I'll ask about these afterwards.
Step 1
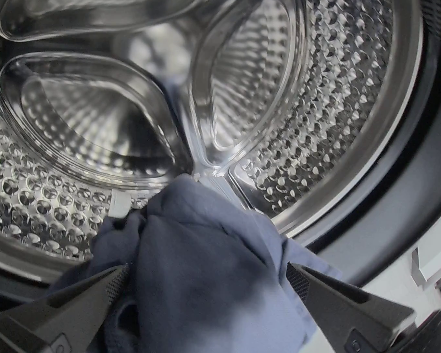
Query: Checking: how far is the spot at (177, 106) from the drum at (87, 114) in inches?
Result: 5.2 inches.
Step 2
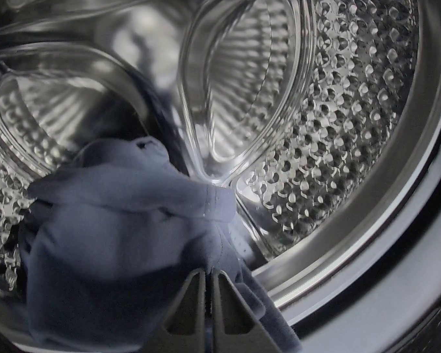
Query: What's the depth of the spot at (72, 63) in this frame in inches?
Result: 5.0 inches.
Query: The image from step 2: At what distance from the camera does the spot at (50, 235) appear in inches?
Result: 2.8 inches.
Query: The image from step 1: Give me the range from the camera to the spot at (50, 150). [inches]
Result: 6.7 inches.
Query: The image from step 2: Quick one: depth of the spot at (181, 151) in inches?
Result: 9.2 inches.
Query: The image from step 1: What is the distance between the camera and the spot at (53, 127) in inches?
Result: 6.7 inches.
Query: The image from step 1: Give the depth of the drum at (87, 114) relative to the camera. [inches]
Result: 7.5 inches.
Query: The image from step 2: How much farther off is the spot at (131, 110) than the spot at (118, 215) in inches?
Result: 3.4 inches.
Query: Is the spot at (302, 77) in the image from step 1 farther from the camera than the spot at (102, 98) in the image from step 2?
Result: Yes.
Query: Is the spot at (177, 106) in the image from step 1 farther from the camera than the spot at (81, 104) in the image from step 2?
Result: Yes.
